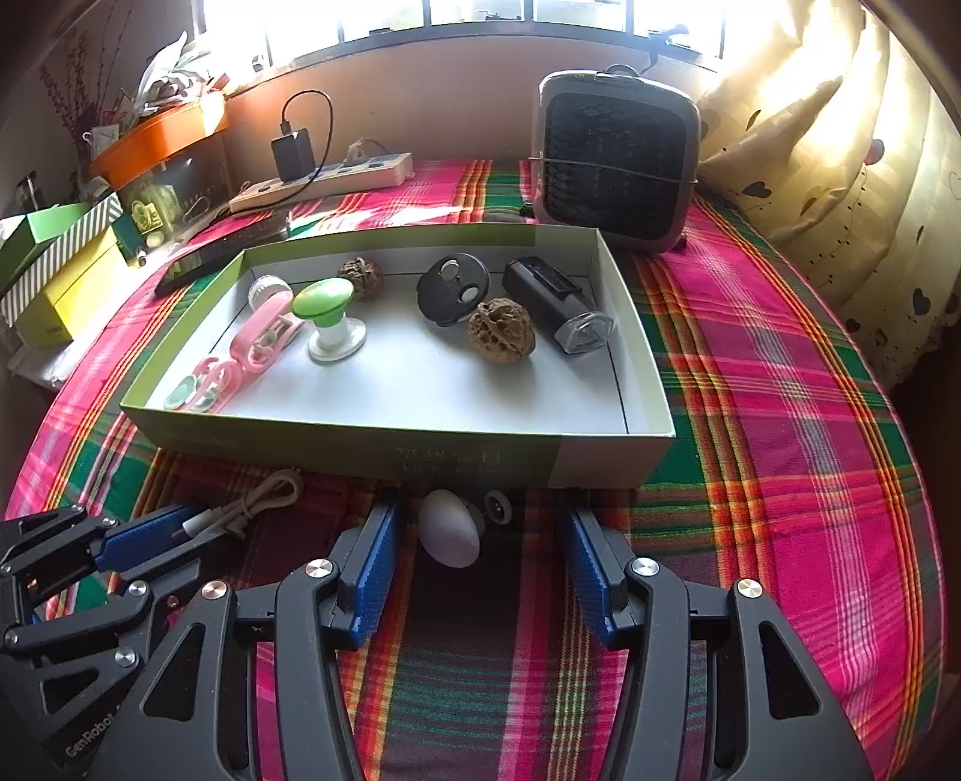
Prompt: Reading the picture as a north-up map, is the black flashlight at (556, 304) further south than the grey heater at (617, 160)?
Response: Yes.

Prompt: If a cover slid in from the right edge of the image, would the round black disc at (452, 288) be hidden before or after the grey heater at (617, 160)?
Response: After.

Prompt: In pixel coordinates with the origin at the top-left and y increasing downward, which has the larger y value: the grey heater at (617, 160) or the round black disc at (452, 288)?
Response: The round black disc.

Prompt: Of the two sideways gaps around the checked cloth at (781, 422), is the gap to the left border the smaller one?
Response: No.

